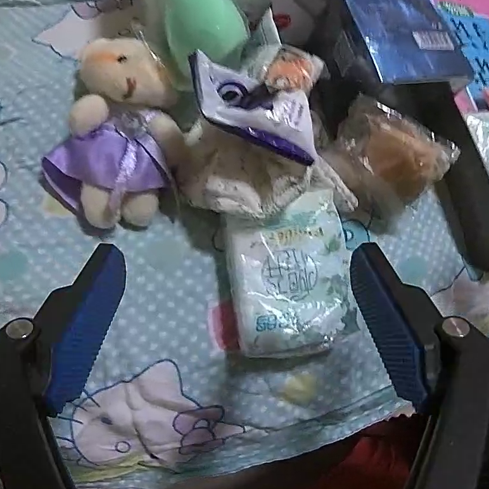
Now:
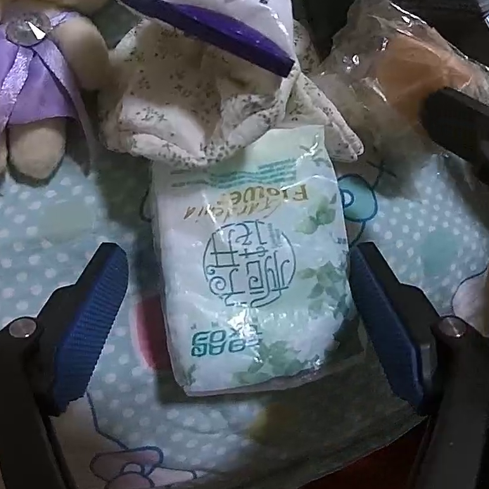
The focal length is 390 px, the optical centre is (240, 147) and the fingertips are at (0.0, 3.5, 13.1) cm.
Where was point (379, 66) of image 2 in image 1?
[368, 148]
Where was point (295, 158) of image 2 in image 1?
[315, 210]
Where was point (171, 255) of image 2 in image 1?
[242, 270]
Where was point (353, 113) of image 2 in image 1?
[351, 180]
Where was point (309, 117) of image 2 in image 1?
[322, 184]
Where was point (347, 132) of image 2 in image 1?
[346, 193]
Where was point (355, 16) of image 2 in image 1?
[353, 112]
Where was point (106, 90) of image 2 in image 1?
[183, 164]
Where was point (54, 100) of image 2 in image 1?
[155, 175]
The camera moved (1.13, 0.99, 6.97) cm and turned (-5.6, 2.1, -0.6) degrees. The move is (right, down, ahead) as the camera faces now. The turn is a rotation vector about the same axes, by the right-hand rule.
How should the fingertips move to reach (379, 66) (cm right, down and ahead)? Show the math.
In image 1: (368, 148)
Lens distortion: too large to triangulate
Depth ≈ 12.7 cm
Right of the camera ≈ 4.8 cm
Down from the camera ≈ -2.8 cm
From the fingertips = (right, down, depth) - fingertips = (4.8, -2.8, 12.7) - (0.0, 3.5, 13.1) = (4.8, -6.3, -0.4) cm
Would closing now pinch that exact spot? no
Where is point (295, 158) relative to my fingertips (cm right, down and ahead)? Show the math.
In image 1: (315, 210)
Lens distortion: too large to triangulate
Depth ≈ 11.3 cm
Right of the camera = (x - centre x) × depth / focal length = (295 - 240) × 11.3 / 390 = 1.6 cm
Down from the camera = (y - centre y) × depth / focal length = (158 - 147) × 11.3 / 390 = 0.3 cm
From the fingertips = (right, down, depth) - fingertips = (1.6, 0.3, 11.3) - (0.0, 3.5, 13.1) = (1.6, -3.2, -1.8) cm
Would closing now pinch that exact spot? no
